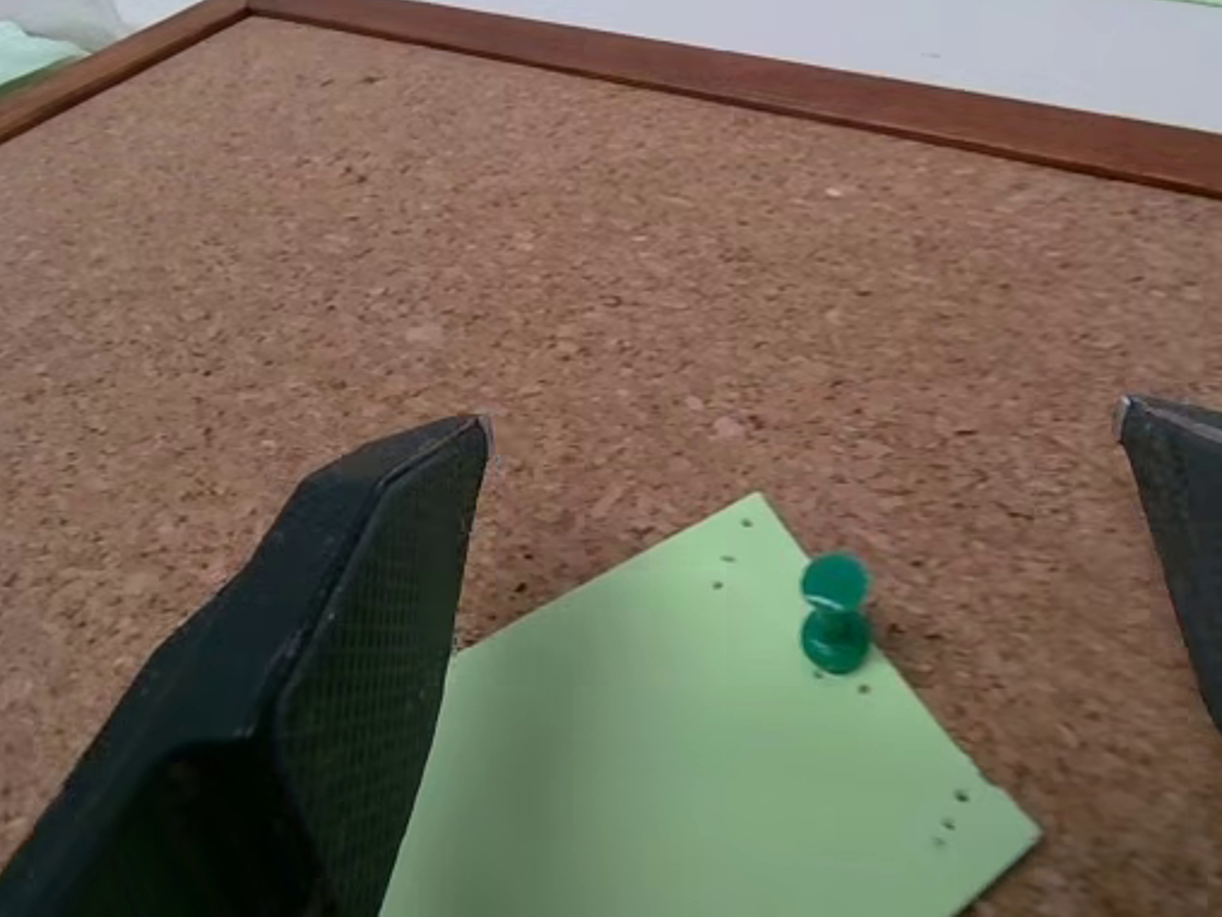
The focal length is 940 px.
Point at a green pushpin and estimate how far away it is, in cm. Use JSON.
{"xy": [835, 610], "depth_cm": 9.7}
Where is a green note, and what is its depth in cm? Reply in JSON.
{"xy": [681, 749], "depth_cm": 9.6}
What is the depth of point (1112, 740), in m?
0.093
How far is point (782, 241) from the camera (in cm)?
16.0
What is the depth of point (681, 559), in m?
0.114
